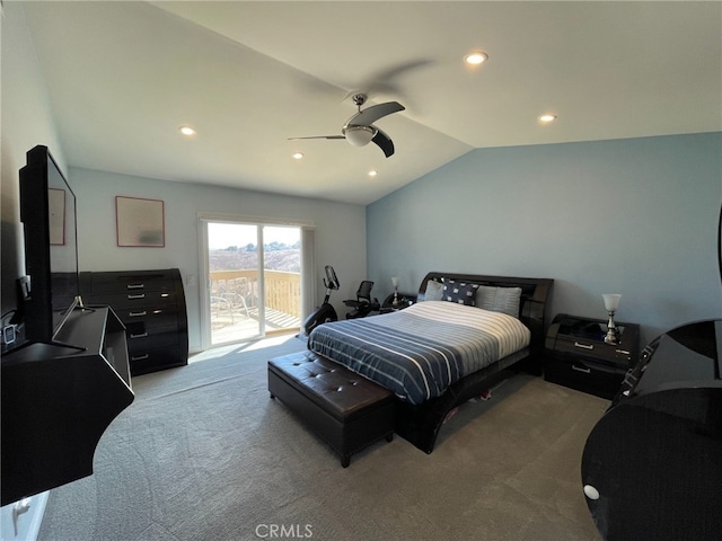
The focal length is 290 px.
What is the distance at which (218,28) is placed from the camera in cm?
174

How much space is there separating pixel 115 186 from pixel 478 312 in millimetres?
4571

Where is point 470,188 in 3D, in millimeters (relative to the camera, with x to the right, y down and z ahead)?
(1601, -1191, 4285)

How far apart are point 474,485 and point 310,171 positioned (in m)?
3.83

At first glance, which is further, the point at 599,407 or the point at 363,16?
the point at 599,407

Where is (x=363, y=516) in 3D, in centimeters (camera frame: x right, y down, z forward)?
(2, 133, 159)

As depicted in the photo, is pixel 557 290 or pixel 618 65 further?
pixel 557 290

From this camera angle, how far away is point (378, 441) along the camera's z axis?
2.20 meters

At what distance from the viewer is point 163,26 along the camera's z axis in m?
1.76

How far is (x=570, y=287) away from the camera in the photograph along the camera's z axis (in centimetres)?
347

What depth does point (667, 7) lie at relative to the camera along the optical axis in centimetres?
130

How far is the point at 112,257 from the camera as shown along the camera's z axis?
355cm

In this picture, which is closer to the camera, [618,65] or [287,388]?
[618,65]

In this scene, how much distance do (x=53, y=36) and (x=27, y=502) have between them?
2.50 metres

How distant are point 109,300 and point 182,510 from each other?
255 centimetres

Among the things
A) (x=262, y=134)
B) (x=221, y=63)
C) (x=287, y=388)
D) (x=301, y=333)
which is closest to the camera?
(x=221, y=63)

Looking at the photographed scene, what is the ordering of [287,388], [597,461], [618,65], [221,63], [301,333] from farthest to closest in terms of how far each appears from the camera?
[301,333] → [287,388] → [221,63] → [618,65] → [597,461]

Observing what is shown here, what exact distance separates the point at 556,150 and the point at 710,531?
11.6 feet

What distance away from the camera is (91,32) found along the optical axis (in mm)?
1759

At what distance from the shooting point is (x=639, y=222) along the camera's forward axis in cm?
301

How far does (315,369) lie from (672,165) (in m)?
3.87

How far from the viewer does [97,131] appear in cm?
275

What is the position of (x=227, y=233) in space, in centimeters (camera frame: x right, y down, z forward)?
(-203, -56, 448)
